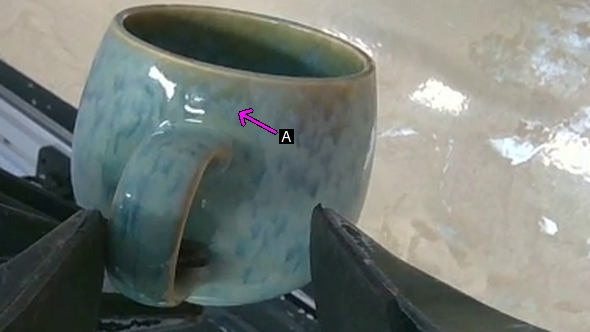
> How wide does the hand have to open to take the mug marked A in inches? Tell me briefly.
Maybe 3.7 in.
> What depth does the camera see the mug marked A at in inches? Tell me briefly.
Roughly 6.5 in.
